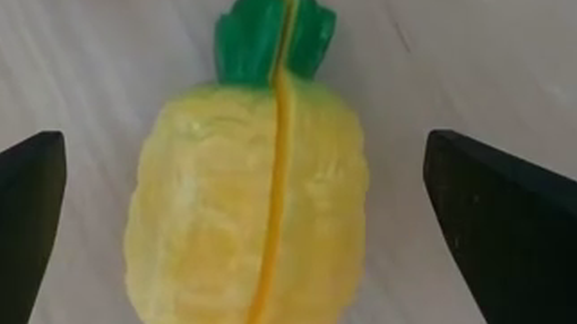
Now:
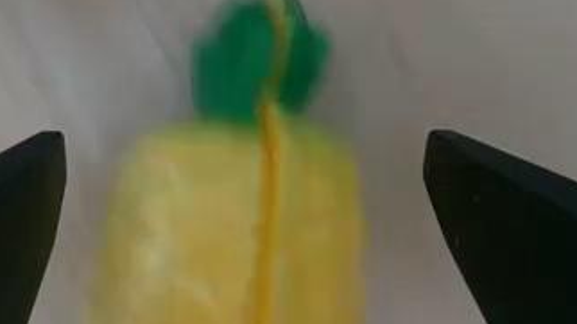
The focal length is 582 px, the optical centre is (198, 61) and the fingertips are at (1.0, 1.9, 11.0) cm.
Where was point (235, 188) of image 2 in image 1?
[252, 139]
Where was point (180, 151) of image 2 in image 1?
[203, 109]
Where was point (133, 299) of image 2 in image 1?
[167, 231]
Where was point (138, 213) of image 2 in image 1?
[168, 161]
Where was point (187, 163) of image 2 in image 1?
[209, 119]
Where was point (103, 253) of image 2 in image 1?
[140, 195]
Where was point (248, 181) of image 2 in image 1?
[263, 133]
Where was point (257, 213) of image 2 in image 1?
[271, 159]
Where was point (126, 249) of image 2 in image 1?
[159, 191]
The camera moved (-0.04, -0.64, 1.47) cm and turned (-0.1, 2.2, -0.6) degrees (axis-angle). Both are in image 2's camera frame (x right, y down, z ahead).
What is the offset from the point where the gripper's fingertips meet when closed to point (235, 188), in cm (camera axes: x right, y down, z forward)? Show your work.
Match in image 1: (252, 139)
Lens distortion: small
Corrected for the turn = (252, 139) rotated by (0.1, -2.2, 0.6) degrees = (229, 138)
Parallax in y = 138 - 188 = -50 px
Pixels from centre = 138 - 61 = 77 px
Depth = (focal length × move down - pixels from centre × move ahead) / parallax = (582 × (-0.64) - 77 × 1.47) / (-50) = (-372.48 - 113.19) / (-50) = -485.67 / (-50) = 9.7 cm
Right of the camera = (x - centre x) × depth / focal length = (235 - 198) × 9.7 / 582 = 0.6 cm
Down from the camera = (y - centre y) × depth / focal length = (188 - 61) × 9.7 / 582 = 2.1 cm
From the fingertips = (right, down, depth) - fingertips = (0.6, 2.1, 9.7) - (1.0, 1.9, 11.0) = (-0.4, 0.2, -1.3) cm
Between the fingers? yes
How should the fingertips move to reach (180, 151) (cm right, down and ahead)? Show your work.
Match in image 1: (203, 109)
Lens distortion: small
Corrected for the turn = (203, 109) rotated by (0.1, -2.2, 0.6) degrees = (180, 108)
Parallax in y = 108 - 151 = -43 px
Pixels from centre = 108 - 61 = 47 px
Depth = (focal length × move down - pixels from centre × move ahead) / parallax = (582 × (-0.64) - 47 × 1.47) / (-43) = (-372.48 - 69.09) / (-43) = -441.57 / (-43) = 10.3 cm
Right of the camera = (x - centre x) × depth / focal length = (180 - 198) × 10.3 / 582 = -0.3 cm
Down from the camera = (y - centre y) × depth / focal length = (151 - 61) × 10.3 / 582 = 1.6 cm
From the fingertips = (right, down, depth) - fingertips = (-0.3, 1.6, 10.3) - (1.0, 1.9, 11.0) = (-1.3, -0.3, -0.7) cm
Between the fingers? yes
